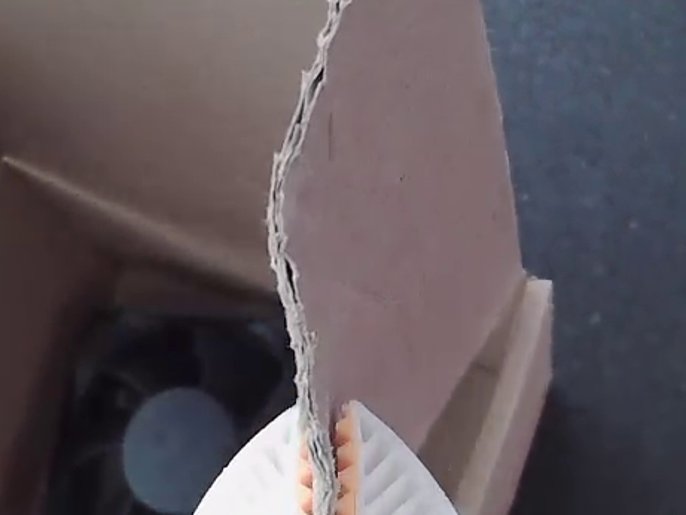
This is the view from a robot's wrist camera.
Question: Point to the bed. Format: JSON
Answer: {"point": null}

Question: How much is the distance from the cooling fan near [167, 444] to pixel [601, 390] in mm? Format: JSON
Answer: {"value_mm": 140}

